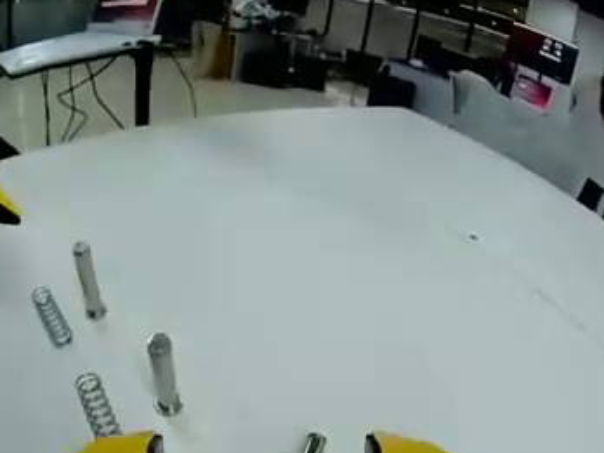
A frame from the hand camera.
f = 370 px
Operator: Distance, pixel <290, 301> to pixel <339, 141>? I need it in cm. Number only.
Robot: 44.2
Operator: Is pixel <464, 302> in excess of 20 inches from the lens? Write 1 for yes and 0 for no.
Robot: 0
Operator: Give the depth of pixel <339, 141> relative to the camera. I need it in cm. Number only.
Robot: 65.6
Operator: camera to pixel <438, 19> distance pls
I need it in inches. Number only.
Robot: 157.0
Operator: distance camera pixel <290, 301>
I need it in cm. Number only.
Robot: 27.5
